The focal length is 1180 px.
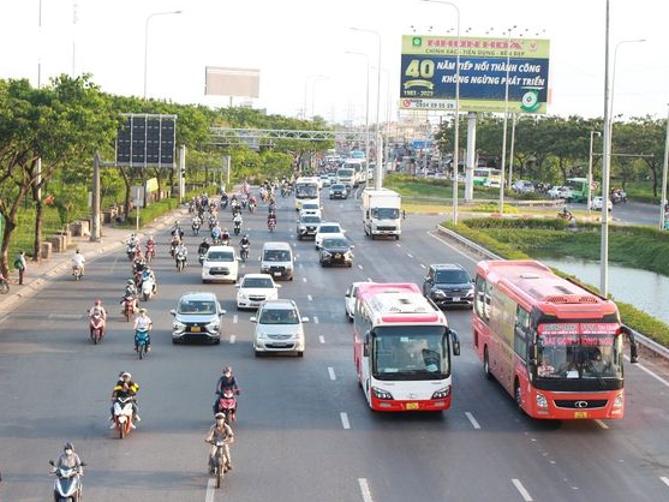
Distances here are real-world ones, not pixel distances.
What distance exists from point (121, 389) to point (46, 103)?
23.8m

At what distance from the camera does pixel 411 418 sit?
25.7 m

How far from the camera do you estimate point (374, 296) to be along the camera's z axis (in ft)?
94.0

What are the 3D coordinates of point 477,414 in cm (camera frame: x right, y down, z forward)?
(319, 366, 2625)

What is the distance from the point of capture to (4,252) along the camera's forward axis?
48.2 metres

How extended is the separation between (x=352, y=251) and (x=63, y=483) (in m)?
44.0

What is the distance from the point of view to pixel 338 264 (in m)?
56.0

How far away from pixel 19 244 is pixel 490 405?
1558 inches

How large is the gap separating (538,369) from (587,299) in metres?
1.95

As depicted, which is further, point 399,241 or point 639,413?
point 399,241

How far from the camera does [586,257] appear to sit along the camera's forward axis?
244 feet

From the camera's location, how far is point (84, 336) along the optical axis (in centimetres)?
3616

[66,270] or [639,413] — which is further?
[66,270]

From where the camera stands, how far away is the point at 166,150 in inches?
2637

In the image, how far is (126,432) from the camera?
23829 millimetres

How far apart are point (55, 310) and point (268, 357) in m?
11.5

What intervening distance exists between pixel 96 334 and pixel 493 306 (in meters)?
12.1

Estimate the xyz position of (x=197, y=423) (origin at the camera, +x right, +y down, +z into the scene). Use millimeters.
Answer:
(-2917, 3673, 25099)

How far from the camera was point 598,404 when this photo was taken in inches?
955

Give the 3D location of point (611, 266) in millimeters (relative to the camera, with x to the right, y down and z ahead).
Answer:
(17033, 922, 72104)

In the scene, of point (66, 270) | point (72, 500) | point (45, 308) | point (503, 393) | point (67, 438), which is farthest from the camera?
point (66, 270)

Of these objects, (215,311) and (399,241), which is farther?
(399,241)

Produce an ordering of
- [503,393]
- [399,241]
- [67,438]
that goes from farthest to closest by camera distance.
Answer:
[399,241]
[503,393]
[67,438]
